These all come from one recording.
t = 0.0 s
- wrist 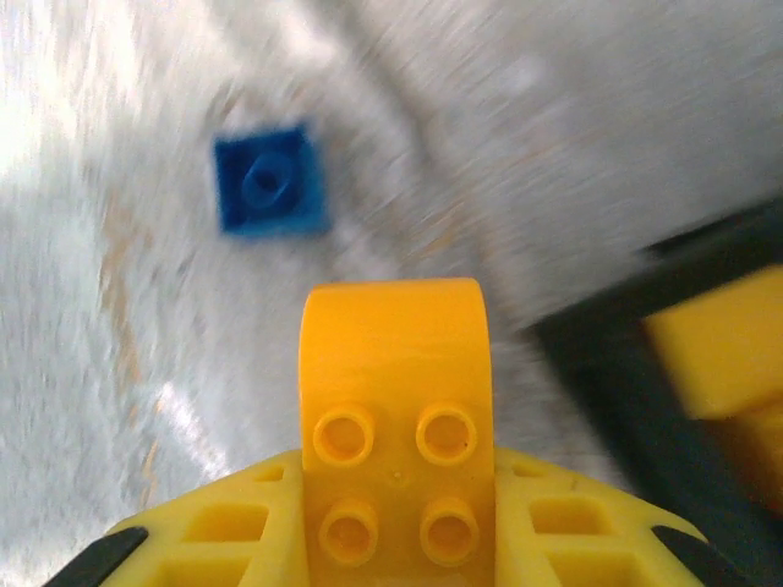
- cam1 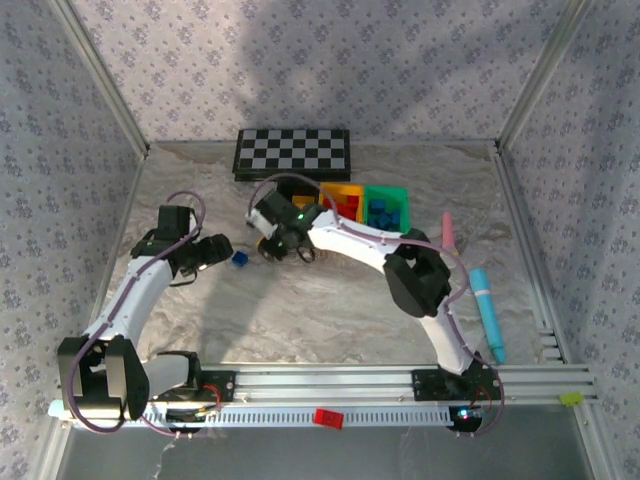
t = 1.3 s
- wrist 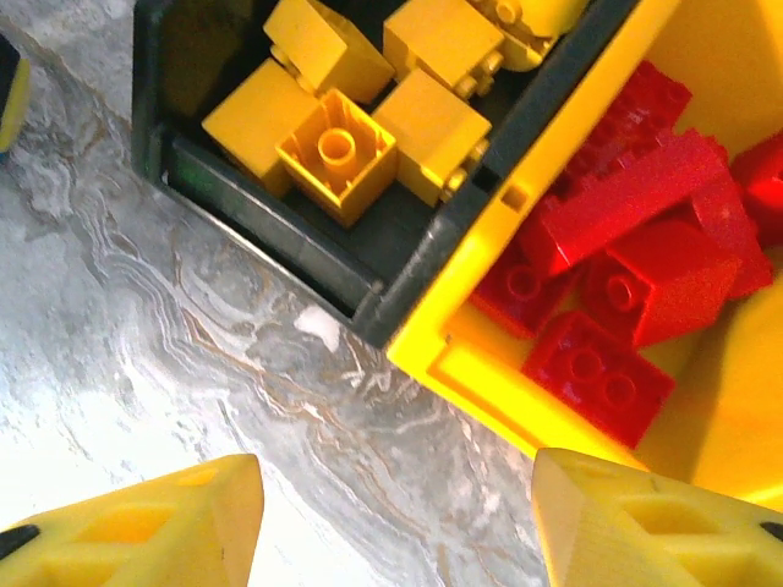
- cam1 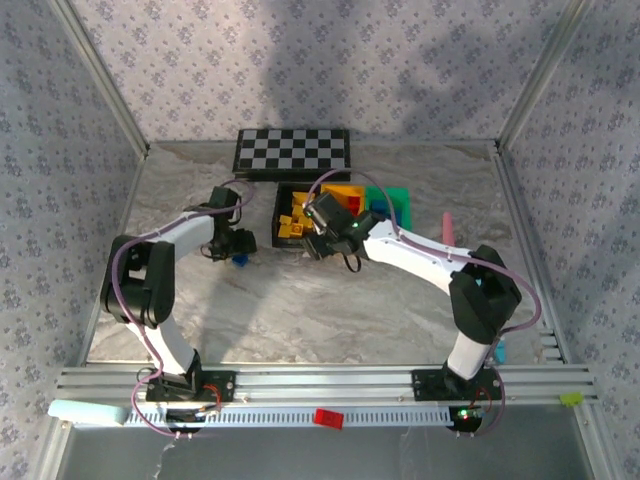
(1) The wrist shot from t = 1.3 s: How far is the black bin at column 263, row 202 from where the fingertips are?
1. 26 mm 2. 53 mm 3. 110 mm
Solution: 3
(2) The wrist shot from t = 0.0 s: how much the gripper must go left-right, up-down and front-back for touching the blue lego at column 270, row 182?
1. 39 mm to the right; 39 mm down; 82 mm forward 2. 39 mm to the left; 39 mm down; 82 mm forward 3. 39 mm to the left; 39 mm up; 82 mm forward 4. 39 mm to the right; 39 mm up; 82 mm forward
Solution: 3
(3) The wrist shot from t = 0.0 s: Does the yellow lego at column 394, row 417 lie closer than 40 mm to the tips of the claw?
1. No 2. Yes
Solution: 2
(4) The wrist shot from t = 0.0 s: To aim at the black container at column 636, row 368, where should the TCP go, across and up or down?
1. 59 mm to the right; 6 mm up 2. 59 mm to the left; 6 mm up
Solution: 1
